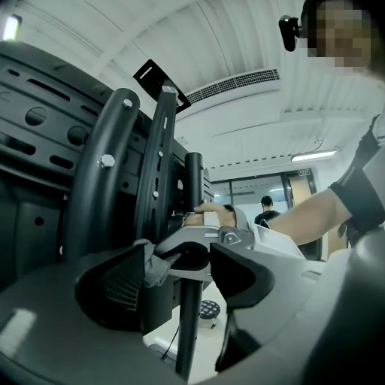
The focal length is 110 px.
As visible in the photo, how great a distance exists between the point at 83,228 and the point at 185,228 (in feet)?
0.328

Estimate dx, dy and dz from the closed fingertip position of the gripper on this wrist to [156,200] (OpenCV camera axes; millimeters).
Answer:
(-62, -35, 91)

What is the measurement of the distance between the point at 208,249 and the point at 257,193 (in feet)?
12.412

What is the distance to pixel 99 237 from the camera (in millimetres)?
80

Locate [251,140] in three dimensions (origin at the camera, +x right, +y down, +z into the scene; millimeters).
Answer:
(1293, -1096, 2221)

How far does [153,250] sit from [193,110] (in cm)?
155.6

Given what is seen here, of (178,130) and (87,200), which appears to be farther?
(178,130)

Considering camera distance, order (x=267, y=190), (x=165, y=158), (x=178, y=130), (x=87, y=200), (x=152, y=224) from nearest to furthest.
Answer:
(x=87, y=200)
(x=152, y=224)
(x=165, y=158)
(x=178, y=130)
(x=267, y=190)

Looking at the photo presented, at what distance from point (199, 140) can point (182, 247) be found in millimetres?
1910

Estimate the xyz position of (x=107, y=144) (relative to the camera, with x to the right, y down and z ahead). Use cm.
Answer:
(-8.7, -5.1, 9.4)

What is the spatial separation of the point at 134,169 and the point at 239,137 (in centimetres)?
248.7

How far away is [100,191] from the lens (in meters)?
0.086

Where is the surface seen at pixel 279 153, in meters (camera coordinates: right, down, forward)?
(2.326, -1.011, 2.560)

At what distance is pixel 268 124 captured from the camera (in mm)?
1421

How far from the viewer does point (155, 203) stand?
0.199 metres

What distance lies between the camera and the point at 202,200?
0.265m

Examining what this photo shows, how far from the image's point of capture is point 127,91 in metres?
0.114

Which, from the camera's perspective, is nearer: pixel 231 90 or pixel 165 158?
pixel 165 158

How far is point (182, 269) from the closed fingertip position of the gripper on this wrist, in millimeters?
46

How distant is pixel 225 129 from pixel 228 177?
2.156 metres

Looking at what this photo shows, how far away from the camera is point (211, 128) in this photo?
1547 mm

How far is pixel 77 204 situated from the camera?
0.071 m

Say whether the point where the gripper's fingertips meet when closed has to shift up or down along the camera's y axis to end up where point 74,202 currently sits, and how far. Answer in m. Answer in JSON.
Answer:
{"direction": "up", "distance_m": 0.042}

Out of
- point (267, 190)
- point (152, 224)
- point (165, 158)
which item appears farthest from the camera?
point (267, 190)

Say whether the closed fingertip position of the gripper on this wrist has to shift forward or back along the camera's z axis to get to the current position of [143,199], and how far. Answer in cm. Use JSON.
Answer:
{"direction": "forward", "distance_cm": 6.7}

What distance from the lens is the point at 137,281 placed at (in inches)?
2.97
